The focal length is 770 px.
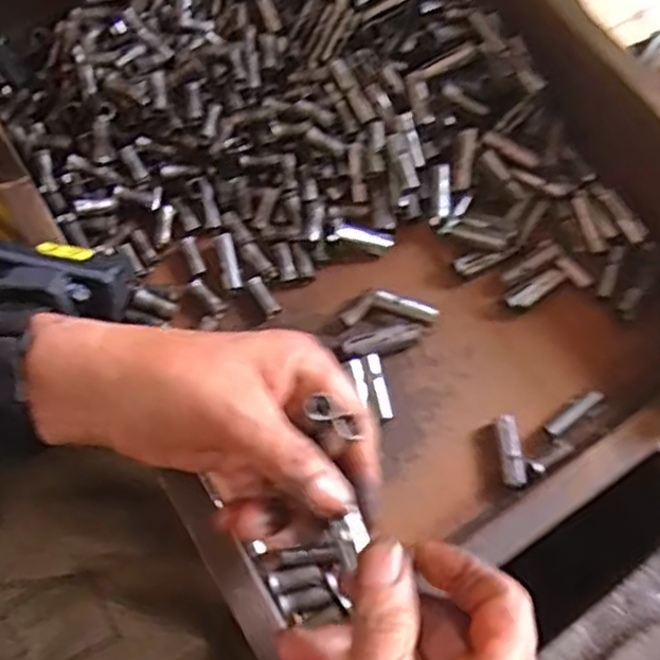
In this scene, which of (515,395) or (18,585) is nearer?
(18,585)

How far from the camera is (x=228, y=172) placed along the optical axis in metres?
0.466

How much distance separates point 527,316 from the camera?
45.5cm

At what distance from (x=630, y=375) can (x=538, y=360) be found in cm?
5.5

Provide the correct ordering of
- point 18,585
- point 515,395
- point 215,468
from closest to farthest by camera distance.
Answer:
1. point 215,468
2. point 18,585
3. point 515,395

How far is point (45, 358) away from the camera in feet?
1.058

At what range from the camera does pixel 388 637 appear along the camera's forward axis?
0.262m

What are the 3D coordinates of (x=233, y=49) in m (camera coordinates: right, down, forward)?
(-0.060, -0.176, 0.471)

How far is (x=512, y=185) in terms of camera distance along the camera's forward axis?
18.33 inches

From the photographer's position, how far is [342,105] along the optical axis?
0.480m

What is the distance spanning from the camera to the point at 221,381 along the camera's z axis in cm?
31.0

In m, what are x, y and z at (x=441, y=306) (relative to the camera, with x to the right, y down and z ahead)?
(0.066, -0.014, 0.454)

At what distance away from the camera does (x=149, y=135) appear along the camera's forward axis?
0.457 metres

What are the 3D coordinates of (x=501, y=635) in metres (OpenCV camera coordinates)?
(0.058, 0.102, 0.270)

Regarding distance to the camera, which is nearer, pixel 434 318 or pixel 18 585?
pixel 18 585

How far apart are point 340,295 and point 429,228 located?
7.0 cm

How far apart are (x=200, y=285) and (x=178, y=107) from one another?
0.359ft

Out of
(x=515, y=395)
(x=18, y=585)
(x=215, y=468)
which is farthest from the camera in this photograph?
(x=515, y=395)

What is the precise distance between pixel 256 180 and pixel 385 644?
0.294 metres

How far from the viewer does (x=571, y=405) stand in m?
0.432

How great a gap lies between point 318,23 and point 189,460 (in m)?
0.291

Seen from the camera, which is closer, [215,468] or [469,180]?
[215,468]

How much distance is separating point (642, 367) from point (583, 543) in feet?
0.351
